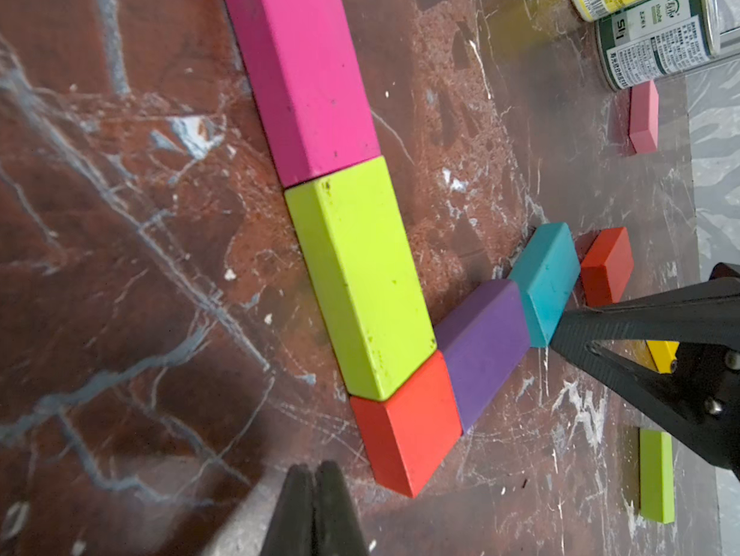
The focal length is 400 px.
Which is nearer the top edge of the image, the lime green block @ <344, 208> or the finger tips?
The lime green block @ <344, 208>

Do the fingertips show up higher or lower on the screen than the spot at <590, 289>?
Lower

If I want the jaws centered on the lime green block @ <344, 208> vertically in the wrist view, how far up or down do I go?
5.0 cm up

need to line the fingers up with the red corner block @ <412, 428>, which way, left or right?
Right

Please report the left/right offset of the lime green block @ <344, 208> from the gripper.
0.8 cm to the right

